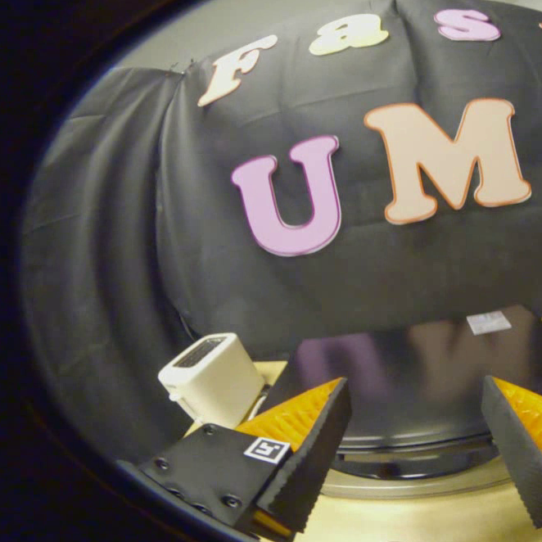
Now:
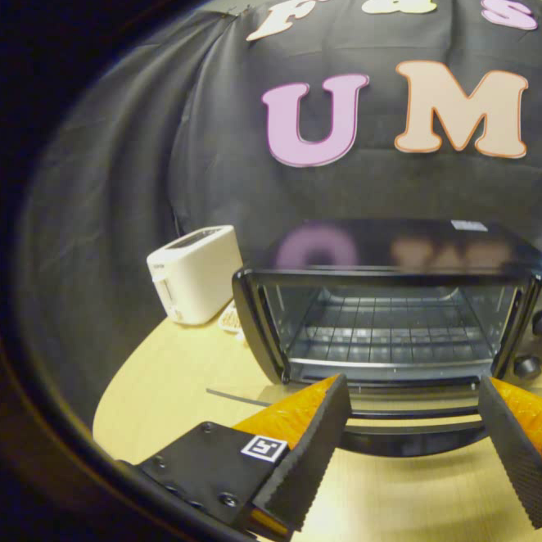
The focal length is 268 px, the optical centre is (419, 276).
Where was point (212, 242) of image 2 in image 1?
[219, 356]
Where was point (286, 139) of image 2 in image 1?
[269, 226]
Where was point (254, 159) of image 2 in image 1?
[242, 250]
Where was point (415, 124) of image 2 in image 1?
[403, 188]
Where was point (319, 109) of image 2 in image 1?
[294, 185]
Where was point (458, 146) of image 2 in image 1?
[456, 204]
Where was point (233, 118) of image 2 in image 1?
[208, 207]
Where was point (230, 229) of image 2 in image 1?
[235, 338]
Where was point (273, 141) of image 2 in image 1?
[256, 229]
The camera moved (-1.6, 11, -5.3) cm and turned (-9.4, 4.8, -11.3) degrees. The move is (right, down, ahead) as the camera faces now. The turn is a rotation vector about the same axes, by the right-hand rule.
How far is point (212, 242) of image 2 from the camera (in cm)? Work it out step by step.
Match in image 1: (219, 356)
Lens distortion: too large to triangulate
Estimated depth ≈ 38.4 cm
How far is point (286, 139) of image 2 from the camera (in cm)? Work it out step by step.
Match in image 1: (269, 226)
Lens distortion: too large to triangulate
Estimated depth ≈ 53.4 cm
